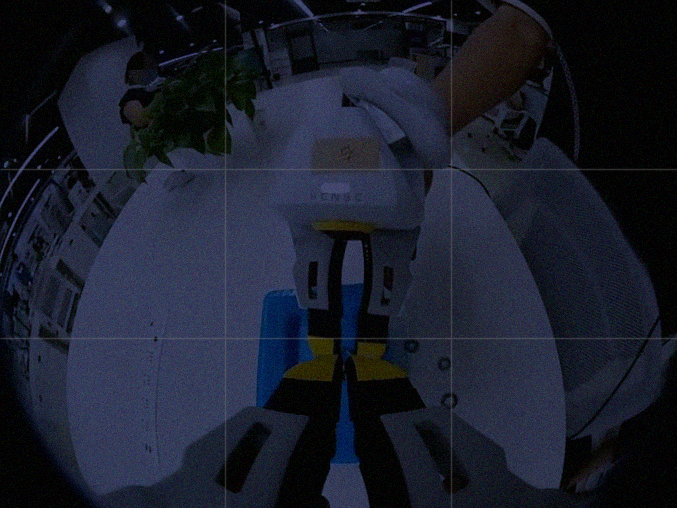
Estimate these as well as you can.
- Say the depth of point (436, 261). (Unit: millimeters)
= 278
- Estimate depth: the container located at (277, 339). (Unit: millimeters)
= 217
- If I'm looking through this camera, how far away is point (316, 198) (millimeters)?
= 82
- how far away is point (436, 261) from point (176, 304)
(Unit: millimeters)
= 402
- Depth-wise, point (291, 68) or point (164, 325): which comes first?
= point (164, 325)
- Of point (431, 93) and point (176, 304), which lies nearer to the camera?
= point (431, 93)
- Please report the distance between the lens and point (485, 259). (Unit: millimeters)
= 269
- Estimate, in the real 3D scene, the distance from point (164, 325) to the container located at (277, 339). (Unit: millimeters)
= 225
